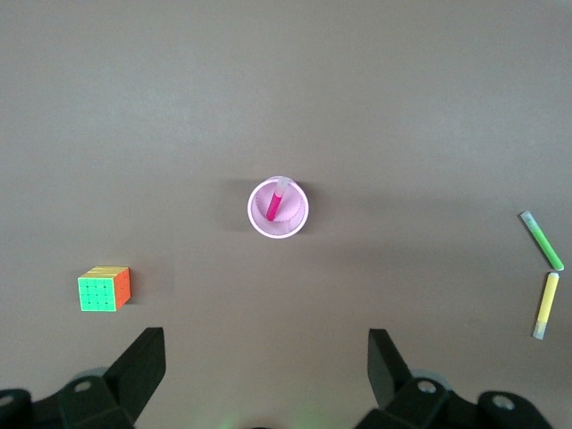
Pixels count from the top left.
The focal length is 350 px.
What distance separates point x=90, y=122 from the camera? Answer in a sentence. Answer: Point x=90, y=122 is at a depth of 581 millimeters.
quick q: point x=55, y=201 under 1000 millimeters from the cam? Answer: yes
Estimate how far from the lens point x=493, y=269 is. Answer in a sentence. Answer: The estimated depth of point x=493, y=269 from the camera is 641 millimeters.
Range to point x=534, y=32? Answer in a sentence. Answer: From the lens, point x=534, y=32 is about 562 millimeters away.
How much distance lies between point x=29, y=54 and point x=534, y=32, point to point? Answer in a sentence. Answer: Point x=29, y=54 and point x=534, y=32 sit about 823 millimeters from each other.
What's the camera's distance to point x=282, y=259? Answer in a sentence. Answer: Looking through the camera, point x=282, y=259 is about 632 millimeters away.
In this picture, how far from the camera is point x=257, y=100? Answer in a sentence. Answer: Relative to the camera, point x=257, y=100 sits at a depth of 578 millimeters.
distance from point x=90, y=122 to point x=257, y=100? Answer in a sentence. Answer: From point x=90, y=122 to point x=257, y=100 it is 285 millimeters.
